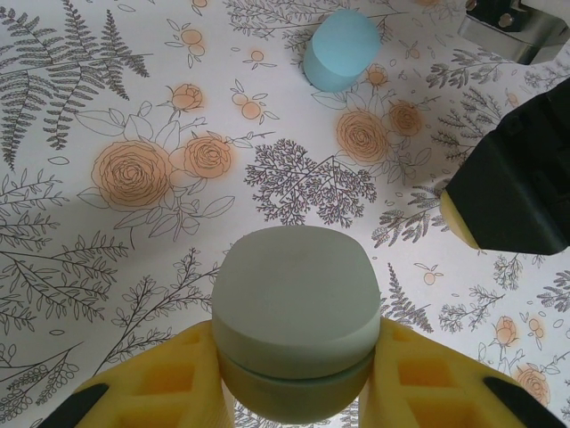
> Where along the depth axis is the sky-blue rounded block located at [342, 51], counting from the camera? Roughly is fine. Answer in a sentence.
From where the picture was taken, the sky-blue rounded block located at [342, 51] is about 22 centimetres away.
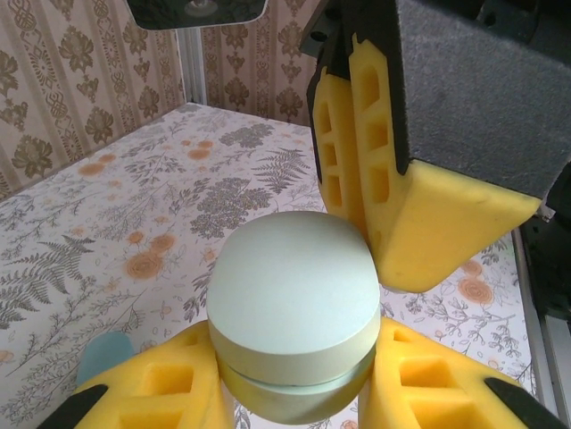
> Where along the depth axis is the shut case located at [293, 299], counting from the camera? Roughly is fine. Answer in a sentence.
From where the picture was taken, the shut case located at [293, 299] is about 7 centimetres away.
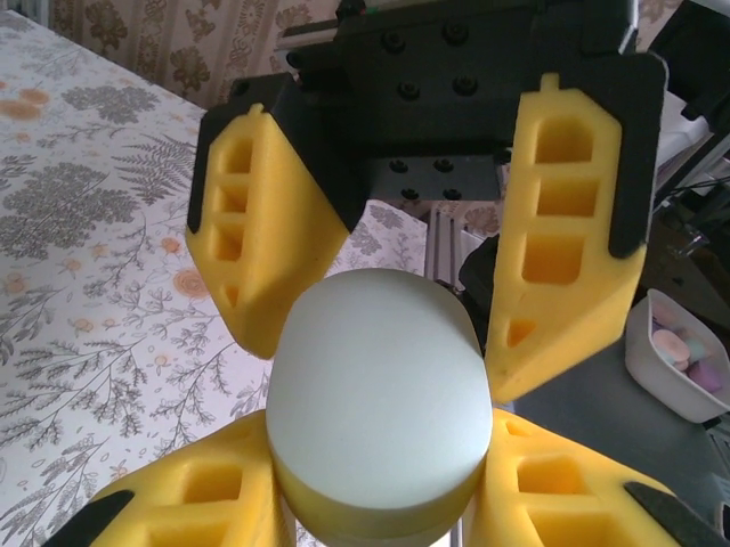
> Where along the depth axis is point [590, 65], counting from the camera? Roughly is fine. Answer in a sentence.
From where the picture was taken, point [590, 65] is about 9 centimetres away.
